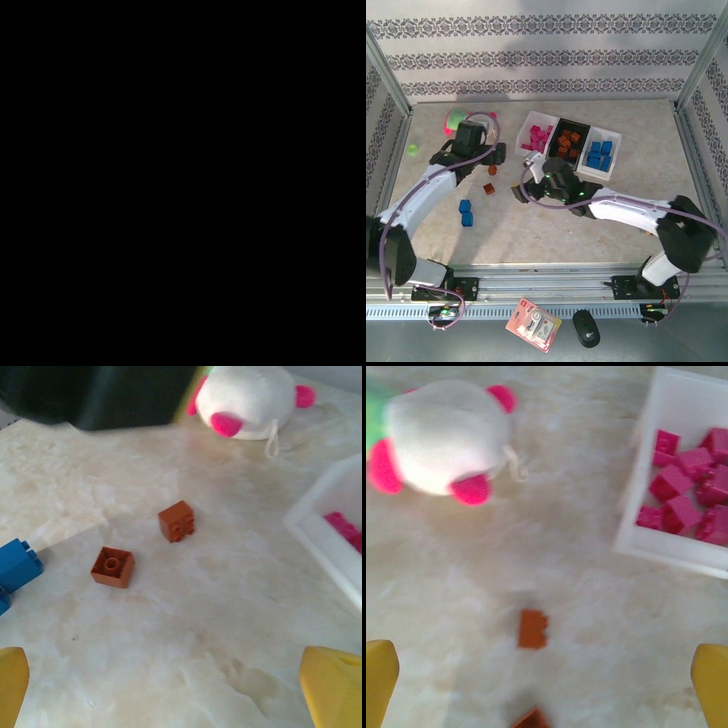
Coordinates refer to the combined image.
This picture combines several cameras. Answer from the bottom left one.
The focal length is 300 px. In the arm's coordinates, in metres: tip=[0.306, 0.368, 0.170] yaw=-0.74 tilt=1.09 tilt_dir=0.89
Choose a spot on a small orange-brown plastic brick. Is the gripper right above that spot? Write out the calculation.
Small orange-brown plastic brick: pixel (112, 567)
Going straight down, the gripper lands at: (188, 723)
Error right in the image: about -0.067 m
Error up in the image: about 0.134 m
Image right, in the arm's axes = (cos(yaw), sin(yaw)) = (cos(-0.74), sin(-0.74)) = (0.738, -0.674)
Image up, in the arm's axes = (-sin(yaw), cos(yaw)) = (0.674, 0.738)
Move = error right * image right + error up * image up = -0.067 * (0.738, -0.674) + 0.134 * (0.674, 0.738) = (0.041, 0.144) m
New position = tip + move = (0.306, 0.368) + (0.041, 0.144) = (0.347, 0.512) m
Distance to move = sqrt(0.041^2 + 0.144^2) = 0.150 m
Lined up (within 0.02 m)? 0.150 >= 0.02, so no
